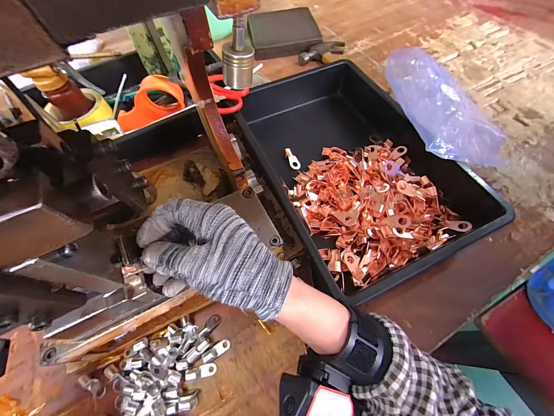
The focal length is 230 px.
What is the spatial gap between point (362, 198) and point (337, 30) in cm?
53.0

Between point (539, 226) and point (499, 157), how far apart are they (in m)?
0.126

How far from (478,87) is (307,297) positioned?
0.607 meters

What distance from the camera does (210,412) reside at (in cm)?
25.0

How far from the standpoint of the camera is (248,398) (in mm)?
255

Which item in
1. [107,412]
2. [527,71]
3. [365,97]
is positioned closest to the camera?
[107,412]

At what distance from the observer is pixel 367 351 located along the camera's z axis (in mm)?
180

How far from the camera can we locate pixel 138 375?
0.846 feet

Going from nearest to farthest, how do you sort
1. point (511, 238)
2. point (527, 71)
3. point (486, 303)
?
point (486, 303) → point (511, 238) → point (527, 71)

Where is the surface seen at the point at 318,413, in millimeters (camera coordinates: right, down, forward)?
(30, 151, 172)

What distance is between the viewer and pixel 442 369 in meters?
0.210

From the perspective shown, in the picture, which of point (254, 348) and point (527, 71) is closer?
point (254, 348)

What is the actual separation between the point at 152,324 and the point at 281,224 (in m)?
0.202

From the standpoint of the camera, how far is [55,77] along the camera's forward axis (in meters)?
0.344

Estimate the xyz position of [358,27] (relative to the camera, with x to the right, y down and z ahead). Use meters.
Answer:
(0.215, -0.475, 0.616)

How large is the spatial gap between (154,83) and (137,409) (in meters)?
0.446

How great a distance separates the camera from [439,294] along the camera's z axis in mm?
294

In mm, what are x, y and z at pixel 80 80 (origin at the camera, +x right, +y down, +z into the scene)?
(-299, -193, 356)

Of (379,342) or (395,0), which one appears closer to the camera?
(379,342)

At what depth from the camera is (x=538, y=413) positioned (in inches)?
10.49

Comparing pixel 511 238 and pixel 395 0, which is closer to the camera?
pixel 511 238

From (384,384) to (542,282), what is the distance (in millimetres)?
264

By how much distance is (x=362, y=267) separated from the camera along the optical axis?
295mm
